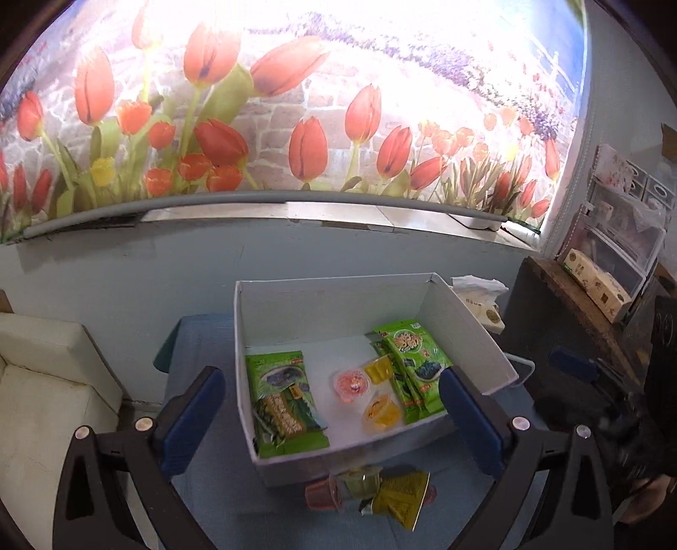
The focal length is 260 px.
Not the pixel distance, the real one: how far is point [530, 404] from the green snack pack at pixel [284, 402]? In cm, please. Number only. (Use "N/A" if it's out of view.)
41.8
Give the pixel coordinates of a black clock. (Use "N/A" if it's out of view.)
N/A
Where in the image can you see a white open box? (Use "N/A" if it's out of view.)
[330, 309]
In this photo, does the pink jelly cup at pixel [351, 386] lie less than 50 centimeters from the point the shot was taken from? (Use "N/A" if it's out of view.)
yep
